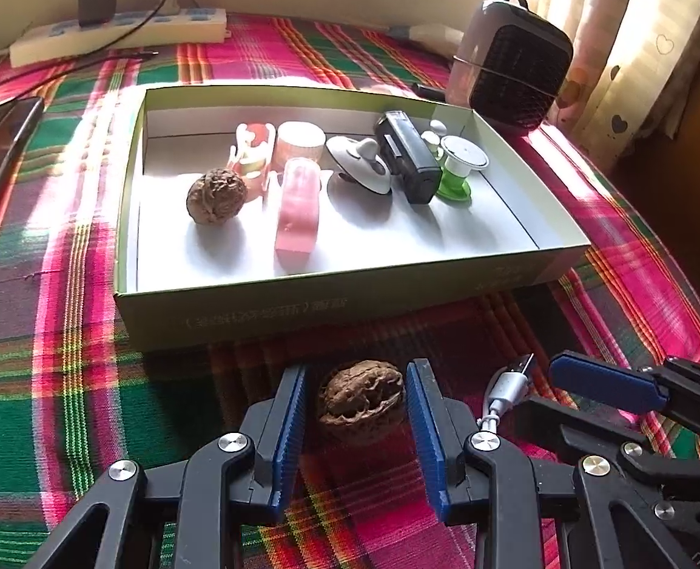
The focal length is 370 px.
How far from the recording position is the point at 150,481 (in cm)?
6.7

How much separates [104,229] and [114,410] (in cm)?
8.8

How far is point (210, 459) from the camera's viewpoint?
2.86 inches

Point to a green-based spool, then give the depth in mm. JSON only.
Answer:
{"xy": [458, 172], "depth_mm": 223}

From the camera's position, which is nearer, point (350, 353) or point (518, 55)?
point (350, 353)

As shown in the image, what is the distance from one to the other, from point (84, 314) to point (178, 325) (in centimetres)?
5.1

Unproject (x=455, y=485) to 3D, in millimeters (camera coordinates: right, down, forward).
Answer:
(22, 43, 69)

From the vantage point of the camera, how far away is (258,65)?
295 millimetres

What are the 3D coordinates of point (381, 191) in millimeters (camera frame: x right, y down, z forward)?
(18, -52, 203)

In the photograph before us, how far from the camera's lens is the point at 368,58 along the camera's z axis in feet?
1.29

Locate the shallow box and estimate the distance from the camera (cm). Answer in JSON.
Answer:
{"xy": [339, 309], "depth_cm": 14.4}

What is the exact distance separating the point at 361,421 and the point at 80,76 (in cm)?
35.3

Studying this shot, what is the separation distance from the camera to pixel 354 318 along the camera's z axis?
155 millimetres

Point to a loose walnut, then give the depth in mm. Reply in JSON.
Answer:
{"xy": [361, 400], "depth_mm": 110}

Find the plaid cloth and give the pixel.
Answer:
(24, 379)

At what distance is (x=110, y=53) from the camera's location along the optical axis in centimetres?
26.6

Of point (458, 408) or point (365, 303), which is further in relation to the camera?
point (365, 303)

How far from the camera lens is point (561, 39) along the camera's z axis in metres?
0.26

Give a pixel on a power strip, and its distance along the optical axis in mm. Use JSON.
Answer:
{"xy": [111, 31], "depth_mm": 257}

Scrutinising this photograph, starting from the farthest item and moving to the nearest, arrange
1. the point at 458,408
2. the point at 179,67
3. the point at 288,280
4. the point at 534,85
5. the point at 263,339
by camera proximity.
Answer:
the point at 534,85 > the point at 179,67 > the point at 263,339 > the point at 288,280 > the point at 458,408

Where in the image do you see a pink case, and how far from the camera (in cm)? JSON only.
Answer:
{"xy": [297, 212], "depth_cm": 15.6}

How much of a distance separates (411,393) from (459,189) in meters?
0.17

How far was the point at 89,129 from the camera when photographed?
18.8 centimetres
